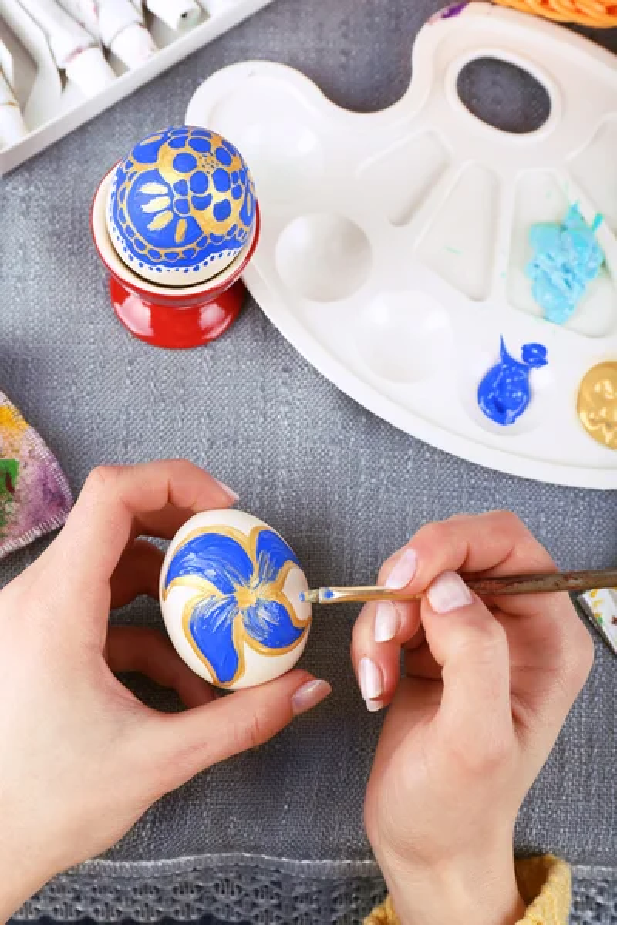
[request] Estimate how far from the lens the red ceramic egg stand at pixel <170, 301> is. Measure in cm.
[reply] I'd say 48 centimetres.
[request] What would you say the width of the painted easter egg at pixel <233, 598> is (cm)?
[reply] About 4 centimetres.
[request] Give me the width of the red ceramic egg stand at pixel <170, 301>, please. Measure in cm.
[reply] I'd say 5 centimetres.
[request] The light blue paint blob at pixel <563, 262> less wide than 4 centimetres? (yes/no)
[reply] Yes
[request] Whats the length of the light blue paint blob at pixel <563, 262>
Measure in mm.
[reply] Estimated 42 millimetres.
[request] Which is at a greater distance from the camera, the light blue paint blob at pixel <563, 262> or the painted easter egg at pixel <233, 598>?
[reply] My answer is the light blue paint blob.
